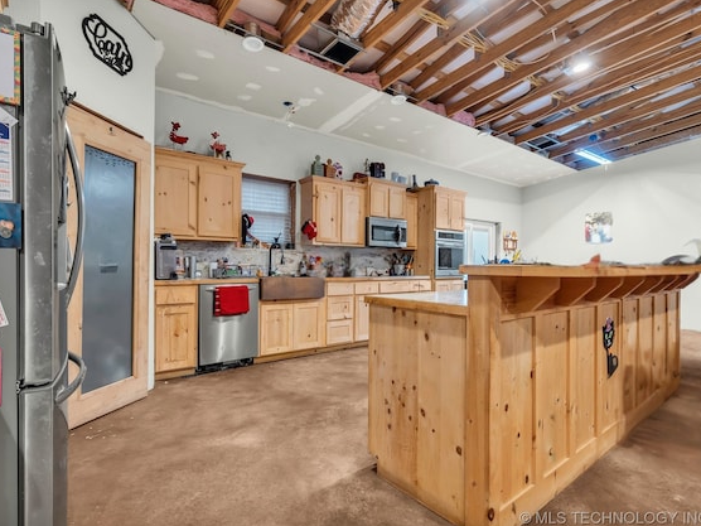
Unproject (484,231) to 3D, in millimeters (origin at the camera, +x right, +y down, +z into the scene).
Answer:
(3002, -702, 8051)

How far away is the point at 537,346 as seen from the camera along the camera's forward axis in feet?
5.48

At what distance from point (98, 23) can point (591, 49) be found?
4400 mm

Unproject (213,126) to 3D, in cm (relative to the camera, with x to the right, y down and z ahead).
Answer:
(-167, -166, 437)

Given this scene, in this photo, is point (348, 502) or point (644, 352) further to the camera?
point (644, 352)

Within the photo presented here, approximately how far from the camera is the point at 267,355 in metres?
4.12

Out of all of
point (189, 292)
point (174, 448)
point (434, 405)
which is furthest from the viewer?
point (189, 292)

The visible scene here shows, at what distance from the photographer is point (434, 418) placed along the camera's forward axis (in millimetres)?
1647

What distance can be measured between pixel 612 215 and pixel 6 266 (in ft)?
27.9

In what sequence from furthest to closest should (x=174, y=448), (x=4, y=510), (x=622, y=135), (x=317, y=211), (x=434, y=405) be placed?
(x=622, y=135), (x=317, y=211), (x=174, y=448), (x=434, y=405), (x=4, y=510)

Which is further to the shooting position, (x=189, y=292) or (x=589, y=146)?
(x=589, y=146)

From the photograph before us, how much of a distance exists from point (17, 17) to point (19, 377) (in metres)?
2.54

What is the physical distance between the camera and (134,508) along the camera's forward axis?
165 cm

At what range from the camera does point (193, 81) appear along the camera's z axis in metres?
3.84

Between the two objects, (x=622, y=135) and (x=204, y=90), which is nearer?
(x=204, y=90)

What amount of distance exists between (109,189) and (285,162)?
2.56 m

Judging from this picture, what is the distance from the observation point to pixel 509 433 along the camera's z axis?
5.03 ft

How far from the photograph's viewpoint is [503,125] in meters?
5.55

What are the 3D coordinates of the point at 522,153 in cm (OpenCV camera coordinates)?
(306, -195, 641)

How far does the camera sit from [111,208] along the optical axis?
8.95 ft

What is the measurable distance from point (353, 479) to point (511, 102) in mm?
4943

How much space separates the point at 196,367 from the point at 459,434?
296 cm

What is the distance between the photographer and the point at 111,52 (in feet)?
8.90
